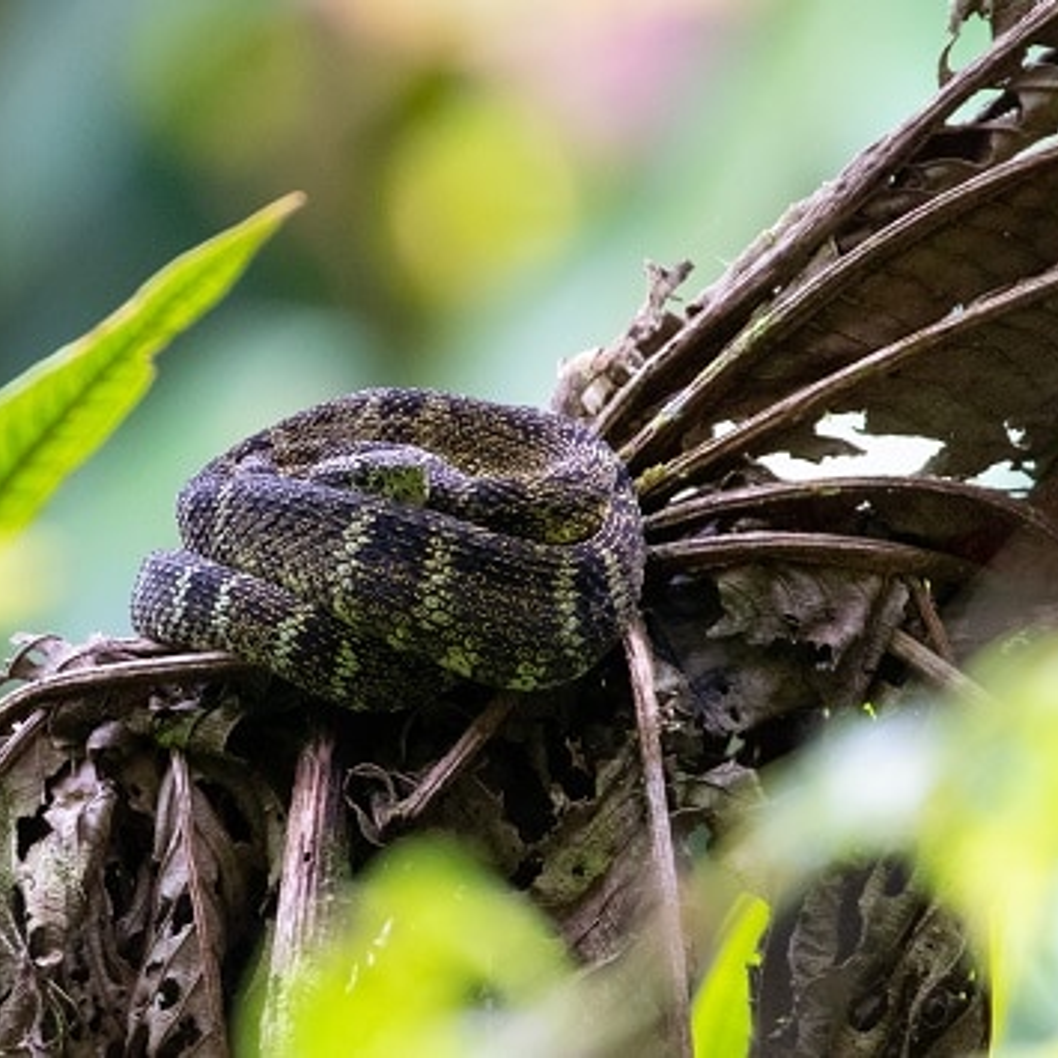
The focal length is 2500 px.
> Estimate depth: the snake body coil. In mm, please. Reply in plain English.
The snake body coil sits about 695 millimeters away.
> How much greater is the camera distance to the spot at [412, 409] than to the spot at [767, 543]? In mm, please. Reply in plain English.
My estimate is 173 millimeters.
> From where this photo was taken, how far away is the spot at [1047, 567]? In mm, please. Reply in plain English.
The spot at [1047, 567] sits about 679 millimeters away.
